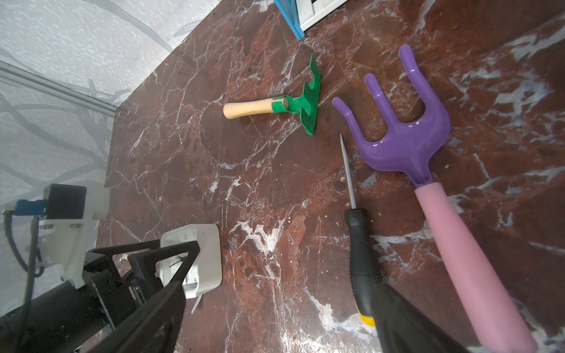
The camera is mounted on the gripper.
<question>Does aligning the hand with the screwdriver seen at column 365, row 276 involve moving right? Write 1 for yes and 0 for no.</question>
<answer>1</answer>
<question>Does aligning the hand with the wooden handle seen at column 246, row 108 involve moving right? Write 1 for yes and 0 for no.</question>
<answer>0</answer>
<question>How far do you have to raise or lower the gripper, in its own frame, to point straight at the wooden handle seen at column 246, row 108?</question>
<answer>The gripper should go 44mm up.</answer>
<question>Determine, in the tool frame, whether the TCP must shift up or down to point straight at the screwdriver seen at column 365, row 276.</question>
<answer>It's down.</answer>
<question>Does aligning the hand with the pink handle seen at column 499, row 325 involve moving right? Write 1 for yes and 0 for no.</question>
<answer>1</answer>
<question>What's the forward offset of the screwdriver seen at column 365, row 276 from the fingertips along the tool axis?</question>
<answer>49mm.</answer>
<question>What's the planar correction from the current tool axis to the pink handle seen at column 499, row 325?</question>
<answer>It's 132mm right and 38mm down.</answer>
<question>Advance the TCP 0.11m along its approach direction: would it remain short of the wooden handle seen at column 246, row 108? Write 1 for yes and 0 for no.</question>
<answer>1</answer>
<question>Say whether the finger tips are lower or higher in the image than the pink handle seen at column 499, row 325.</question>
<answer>In the image, the finger tips appear higher than the pink handle seen at column 499, row 325.</answer>
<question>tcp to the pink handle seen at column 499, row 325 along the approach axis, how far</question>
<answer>Looks like 7mm.</answer>
